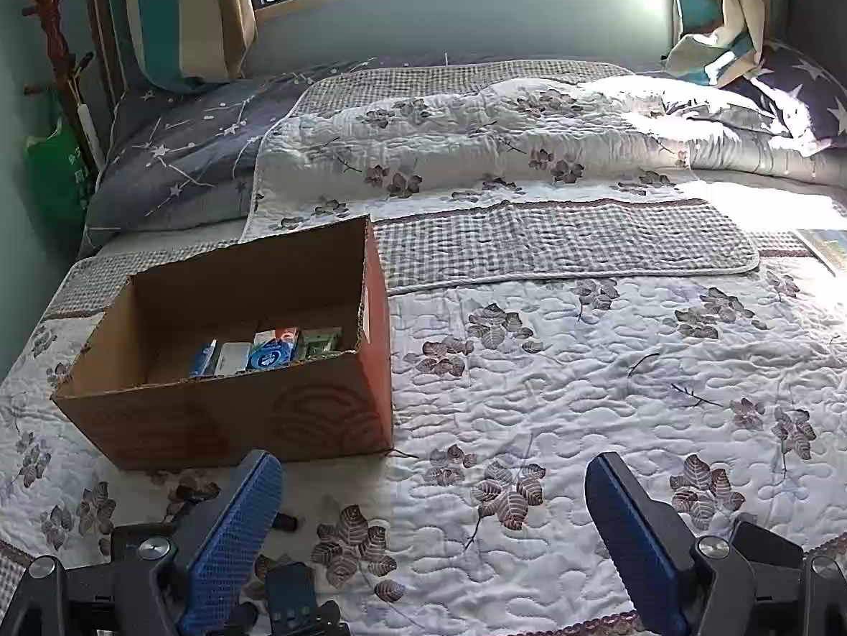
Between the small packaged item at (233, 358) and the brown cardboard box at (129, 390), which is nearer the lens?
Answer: the brown cardboard box
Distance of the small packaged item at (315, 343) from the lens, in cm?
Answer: 46.4 cm
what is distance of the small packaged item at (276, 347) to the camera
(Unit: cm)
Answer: 42.7 cm
